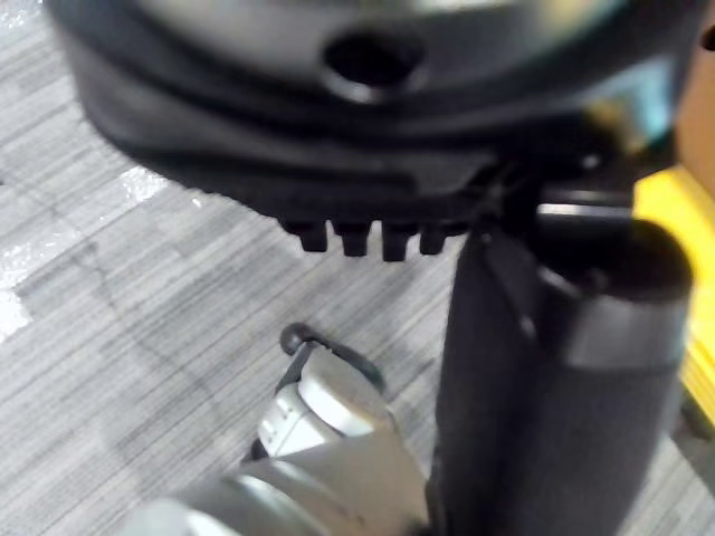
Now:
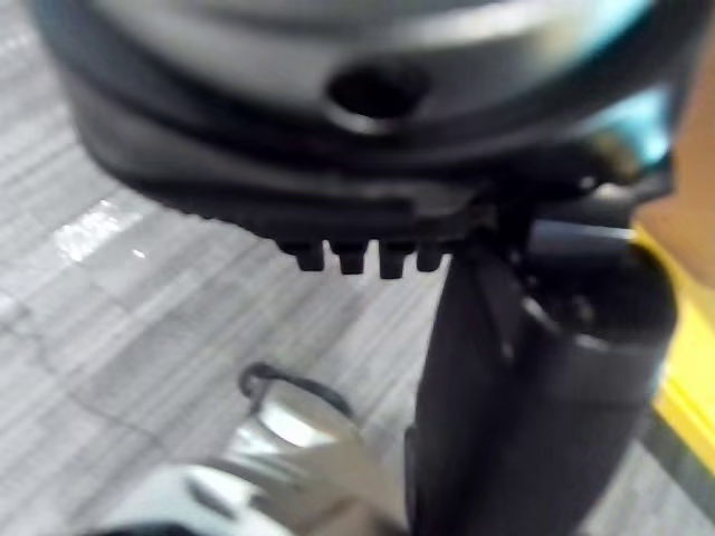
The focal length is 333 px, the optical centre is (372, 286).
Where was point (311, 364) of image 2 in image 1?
[350, 332]
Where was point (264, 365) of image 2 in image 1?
[304, 326]
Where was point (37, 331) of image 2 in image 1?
[101, 265]
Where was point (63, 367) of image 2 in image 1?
[122, 303]
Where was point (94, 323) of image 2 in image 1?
[153, 265]
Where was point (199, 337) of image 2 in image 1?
[247, 291]
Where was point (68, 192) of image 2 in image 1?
hidden
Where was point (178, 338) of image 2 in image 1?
[227, 289]
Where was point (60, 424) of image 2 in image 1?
[117, 355]
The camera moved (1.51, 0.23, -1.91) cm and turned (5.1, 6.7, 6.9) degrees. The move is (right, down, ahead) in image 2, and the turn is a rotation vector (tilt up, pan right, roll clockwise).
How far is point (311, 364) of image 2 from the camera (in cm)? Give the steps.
Match in image 1: (350, 332)
Lens distortion: small
Corrected for the turn = (350, 332) rotated by (-5.1, -6.7, -6.9) degrees = (317, 368)
Parallax in x = 317 - 311 = 6 px, too small to triangulate
Depth: about 60.0 cm
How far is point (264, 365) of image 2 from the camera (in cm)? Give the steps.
Match in image 1: (304, 326)
Lens distortion: small
Corrected for the turn = (304, 326) rotated by (-5.1, -6.7, -6.9) degrees = (268, 369)
Parallax in x = 268 - 264 = 4 px, too small to triangulate
Depth: about 57.9 cm
